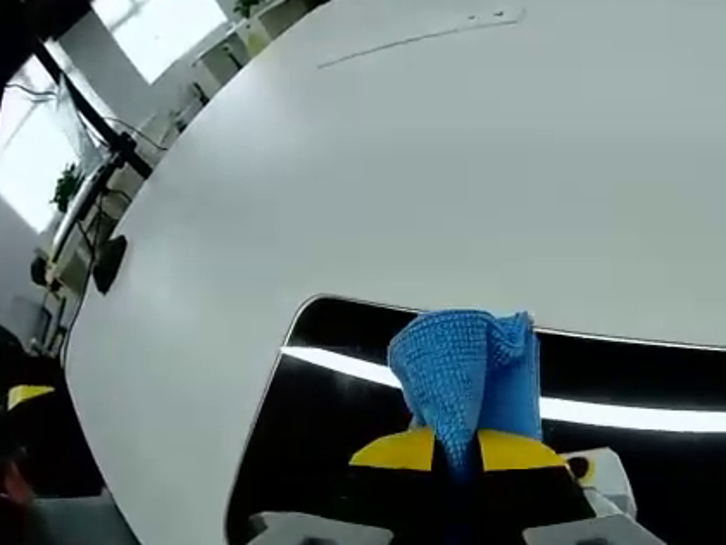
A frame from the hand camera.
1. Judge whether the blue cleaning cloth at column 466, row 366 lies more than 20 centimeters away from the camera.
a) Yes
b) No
b) No
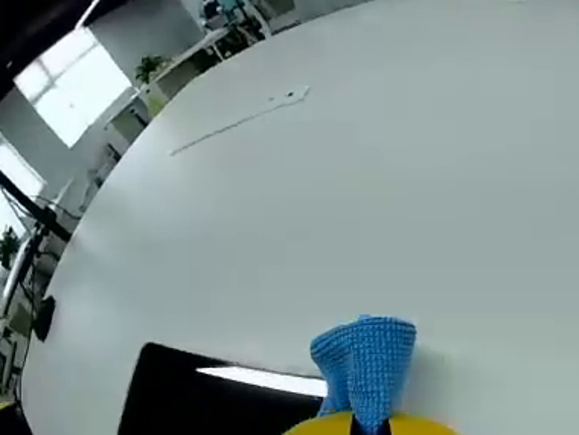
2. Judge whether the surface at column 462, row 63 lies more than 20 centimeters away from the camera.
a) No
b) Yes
b) Yes
